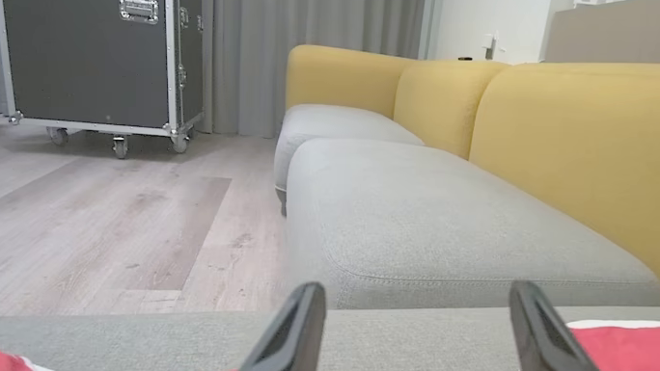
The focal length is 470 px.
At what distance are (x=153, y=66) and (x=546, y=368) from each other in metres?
2.559

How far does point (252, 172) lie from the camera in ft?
8.179

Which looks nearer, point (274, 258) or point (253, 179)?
point (274, 258)

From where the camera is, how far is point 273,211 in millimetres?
1911

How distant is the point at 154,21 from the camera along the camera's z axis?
7.820 ft

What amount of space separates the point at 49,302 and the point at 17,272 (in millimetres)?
199

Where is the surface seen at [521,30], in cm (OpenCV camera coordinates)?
(80.0, -65.3, 197.2)

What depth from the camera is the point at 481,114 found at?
158.0cm

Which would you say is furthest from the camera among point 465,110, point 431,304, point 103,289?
point 465,110

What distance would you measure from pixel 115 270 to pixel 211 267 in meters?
0.234

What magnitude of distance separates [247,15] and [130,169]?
157.8cm

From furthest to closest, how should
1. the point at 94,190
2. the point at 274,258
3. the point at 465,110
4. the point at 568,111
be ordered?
the point at 94,190
the point at 465,110
the point at 274,258
the point at 568,111

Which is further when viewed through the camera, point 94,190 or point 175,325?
point 94,190

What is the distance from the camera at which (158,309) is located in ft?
3.680

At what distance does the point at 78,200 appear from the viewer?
6.002ft

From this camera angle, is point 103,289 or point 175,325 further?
point 103,289

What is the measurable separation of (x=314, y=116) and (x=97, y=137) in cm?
146.6

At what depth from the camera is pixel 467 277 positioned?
1.966 ft

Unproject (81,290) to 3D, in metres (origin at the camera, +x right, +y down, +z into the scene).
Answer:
(-0.580, 0.253, 1.193)

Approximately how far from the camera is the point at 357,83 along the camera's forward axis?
9.064 ft

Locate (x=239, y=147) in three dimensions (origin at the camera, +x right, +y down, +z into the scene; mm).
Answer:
(-526, -215, 3053)

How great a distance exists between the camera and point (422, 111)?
2192 millimetres

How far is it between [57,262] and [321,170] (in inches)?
29.93
